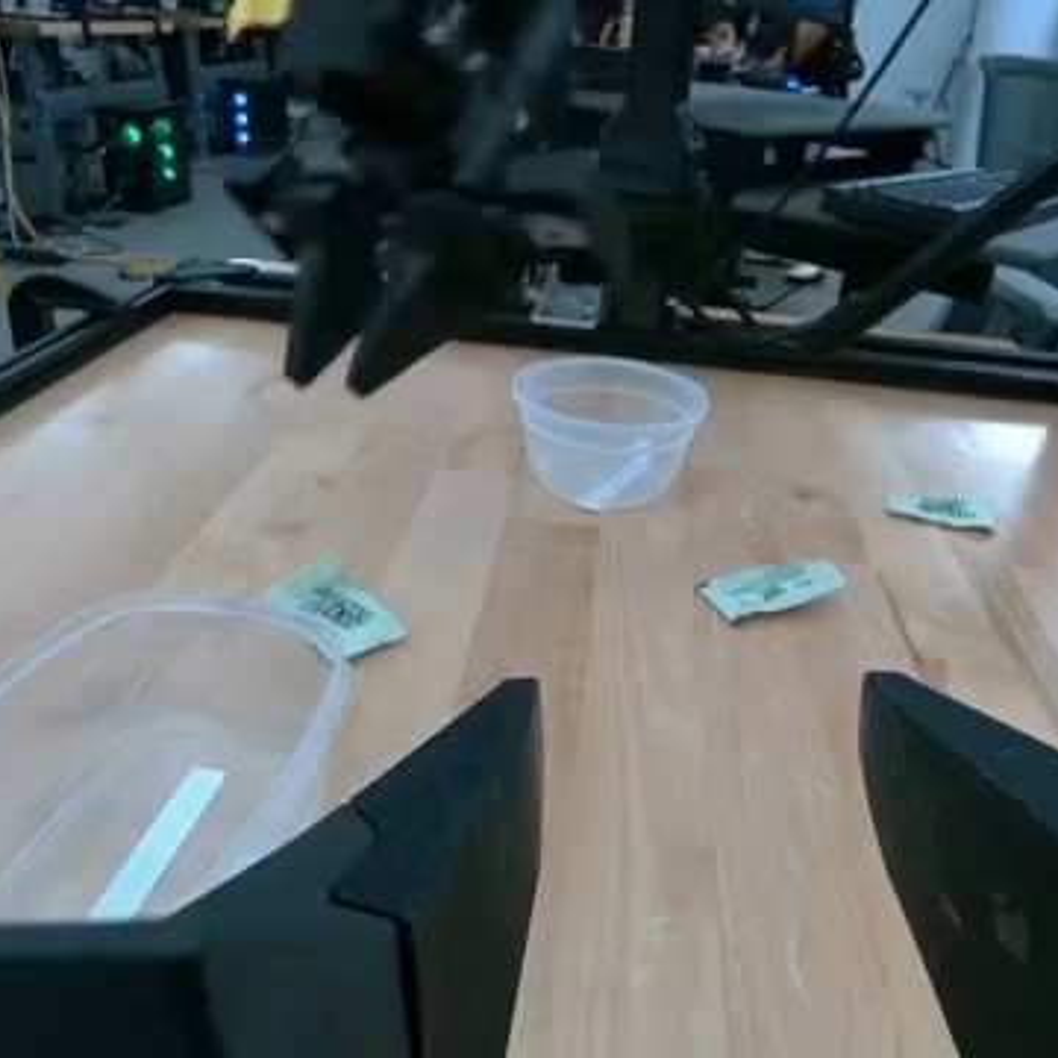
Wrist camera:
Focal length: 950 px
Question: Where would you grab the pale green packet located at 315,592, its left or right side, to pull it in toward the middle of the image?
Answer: right

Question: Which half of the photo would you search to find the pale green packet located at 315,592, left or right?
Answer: left

